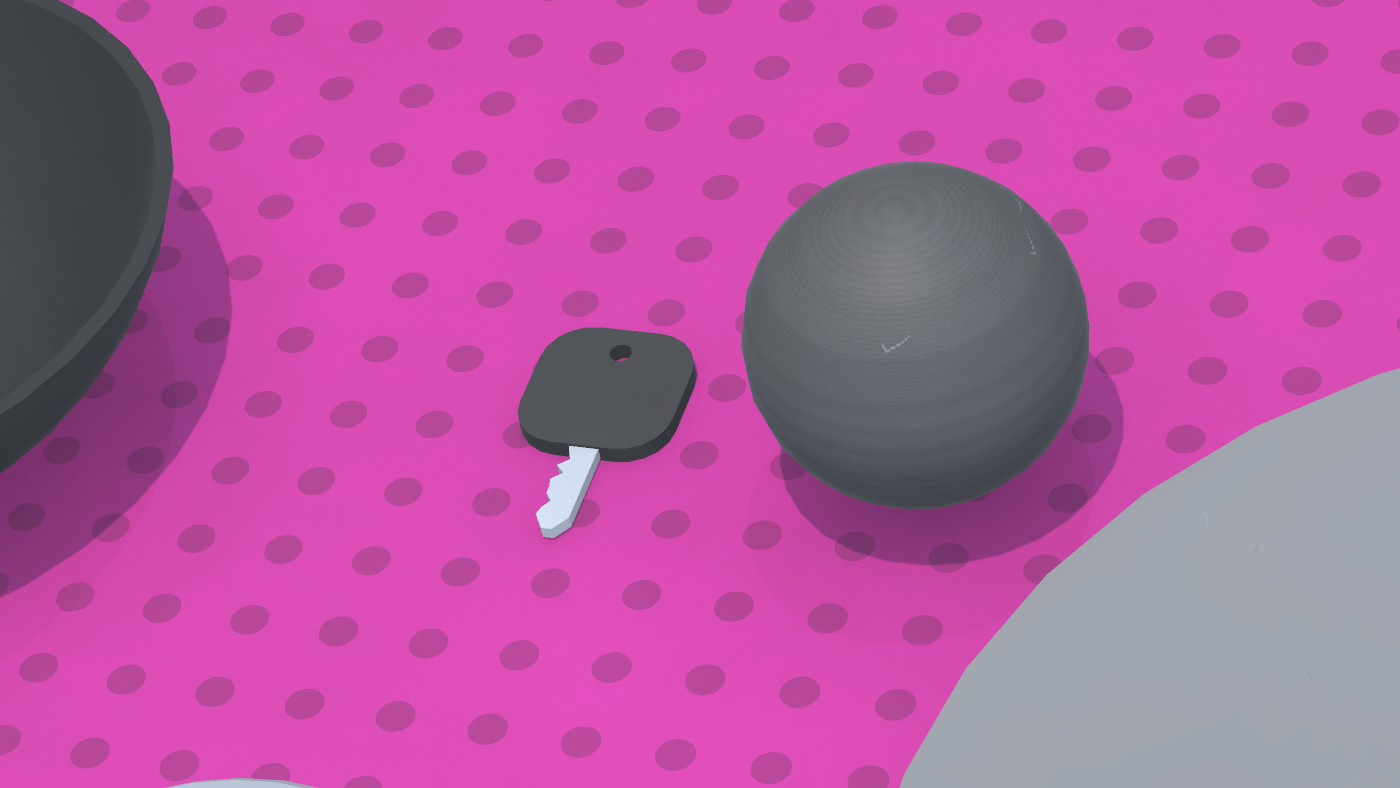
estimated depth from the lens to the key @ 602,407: 83.1 centimeters.
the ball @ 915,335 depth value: 76.7 centimeters.
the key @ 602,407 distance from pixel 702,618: 5.1 centimeters.
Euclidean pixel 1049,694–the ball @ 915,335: 6.1 centimeters.
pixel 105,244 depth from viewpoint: 86.0 centimeters.
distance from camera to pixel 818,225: 78.0 centimeters.
